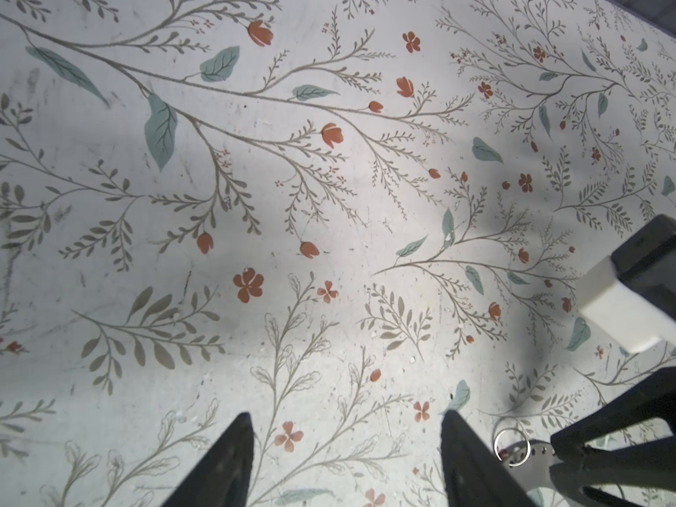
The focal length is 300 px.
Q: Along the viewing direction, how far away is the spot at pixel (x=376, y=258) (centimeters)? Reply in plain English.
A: The camera is 19.4 centimeters from the spot at pixel (x=376, y=258).
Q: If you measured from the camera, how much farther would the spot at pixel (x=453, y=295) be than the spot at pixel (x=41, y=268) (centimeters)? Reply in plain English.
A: About 6.8 centimeters.
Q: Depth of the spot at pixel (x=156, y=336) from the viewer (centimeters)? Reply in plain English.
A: I'd estimate 15.0 centimeters.
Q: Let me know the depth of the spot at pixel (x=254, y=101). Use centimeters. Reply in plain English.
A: About 18.6 centimeters from the camera.
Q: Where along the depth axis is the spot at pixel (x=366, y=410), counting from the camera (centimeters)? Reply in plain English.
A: Depth: 17.5 centimeters.
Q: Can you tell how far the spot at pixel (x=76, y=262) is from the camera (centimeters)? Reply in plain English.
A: Roughly 14.5 centimeters.
